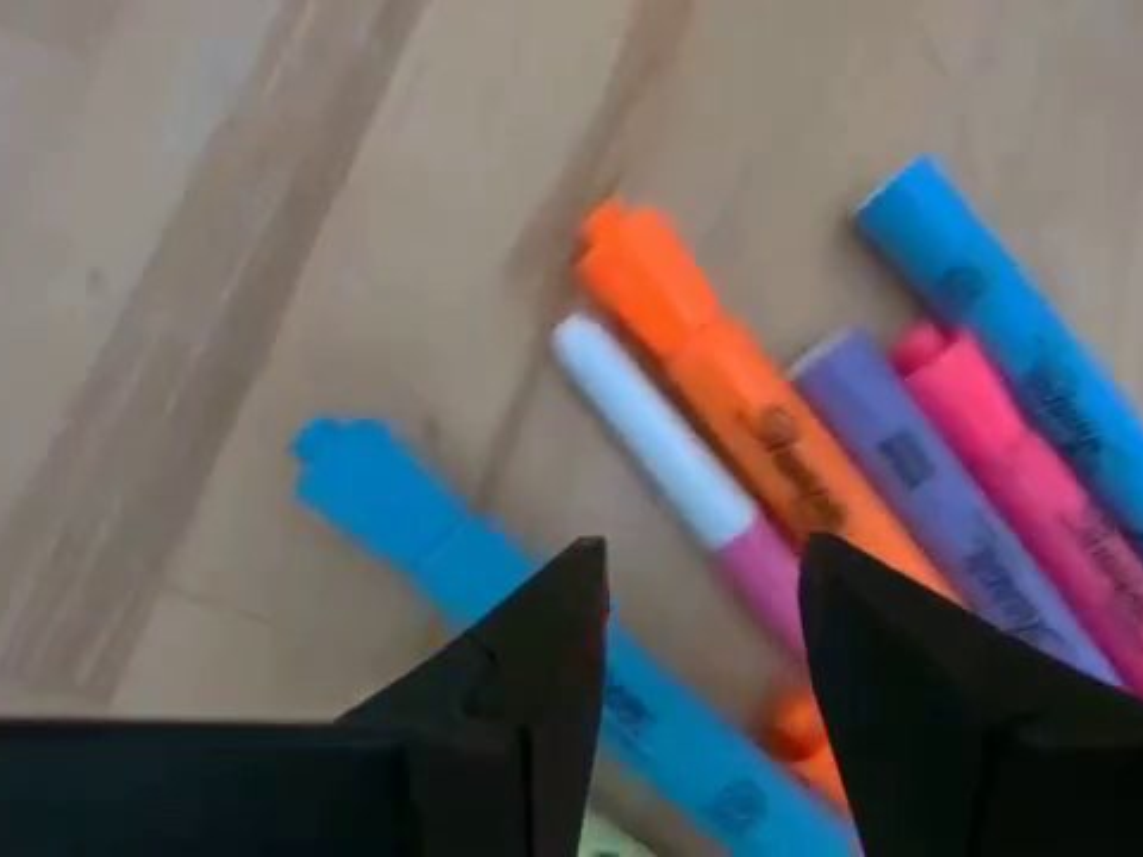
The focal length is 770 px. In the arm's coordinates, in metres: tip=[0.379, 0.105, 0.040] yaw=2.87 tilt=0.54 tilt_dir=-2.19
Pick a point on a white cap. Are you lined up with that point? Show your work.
White cap: at (656, 441)
Spot straight below the gripper: (640, 556)
Error right in the image ≈ 0.001 m
Error up in the image ≈ 0.020 m
Image right, in the arm's axes = (cos(yaw), sin(yaw)) = (cos(2.87), sin(2.87)) = (-0.963, 0.268)
Image up, in the arm's axes = (-sin(yaw), cos(yaw)) = (-0.268, -0.963)
Move = error right · image right + error up · image up = 0.001 · (-0.963, 0.268) + 0.020 · (-0.268, -0.963) = (-0.006, -0.019) m
New position = tip + move = (0.379, 0.105) + (-0.006, -0.019) = (0.373, 0.086) m
Length of the move = √((-0.006)² + (-0.019)²) = 0.01992 m
Lined up (within 0.02 m)? 0.01992 < 0.02, so yes
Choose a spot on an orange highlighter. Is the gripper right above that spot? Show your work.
Orange highlighter: at (727, 391)
Spot straight below the gripper: (640, 556)
Error right in the image ≈ 0.013 m
Error up in the image ≈ 0.028 m
Image right, in the arm's axes = (cos(yaw), sin(yaw)) = (cos(2.87), sin(2.87)) = (-0.963, 0.268)
Image up, in the arm's axes = (-sin(yaw), cos(yaw)) = (-0.268, -0.963)
Move = error right · image right + error up · image up = 0.013 · (-0.963, 0.268) + 0.028 · (-0.268, -0.963) = (-0.020, -0.023) m
New position = tip + move = (0.379, 0.105) + (-0.020, -0.023) = (0.359, 0.082) m
Length of the move = √((-0.020)² + (-0.023)²) = 0.030 m
Lined up (within 0.02 m)? 0.030 ≥ 0.02, so no
